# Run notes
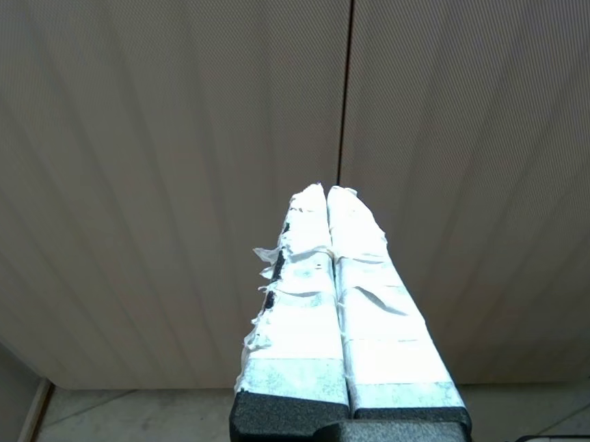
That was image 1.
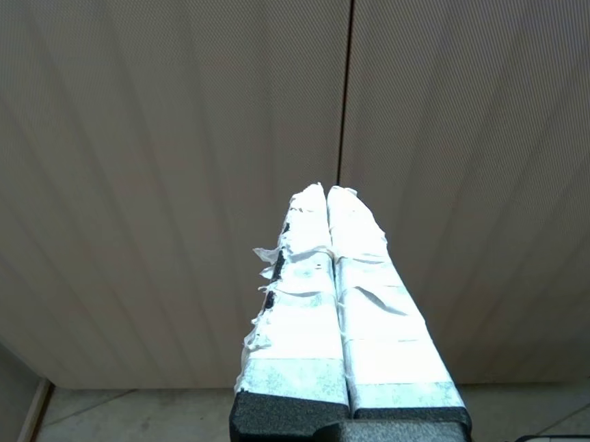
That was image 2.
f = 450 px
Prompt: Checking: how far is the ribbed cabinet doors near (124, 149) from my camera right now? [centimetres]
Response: 30.6

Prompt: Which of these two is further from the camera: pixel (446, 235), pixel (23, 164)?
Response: pixel (446, 235)

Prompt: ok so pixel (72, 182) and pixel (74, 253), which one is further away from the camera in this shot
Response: pixel (74, 253)

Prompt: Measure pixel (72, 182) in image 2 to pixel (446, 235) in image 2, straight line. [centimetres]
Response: 31.2

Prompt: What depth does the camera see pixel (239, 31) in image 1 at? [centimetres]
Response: 24.9

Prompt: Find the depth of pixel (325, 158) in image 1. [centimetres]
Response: 32.1

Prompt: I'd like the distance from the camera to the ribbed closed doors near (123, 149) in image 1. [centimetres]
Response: 30.6

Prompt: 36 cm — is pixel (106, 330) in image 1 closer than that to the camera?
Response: no

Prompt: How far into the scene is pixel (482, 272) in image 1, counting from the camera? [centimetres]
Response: 44.7

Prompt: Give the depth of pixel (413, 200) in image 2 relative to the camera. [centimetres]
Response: 36.2

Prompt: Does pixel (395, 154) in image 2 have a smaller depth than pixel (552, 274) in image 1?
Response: yes

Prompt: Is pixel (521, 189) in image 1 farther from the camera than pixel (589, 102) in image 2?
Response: yes

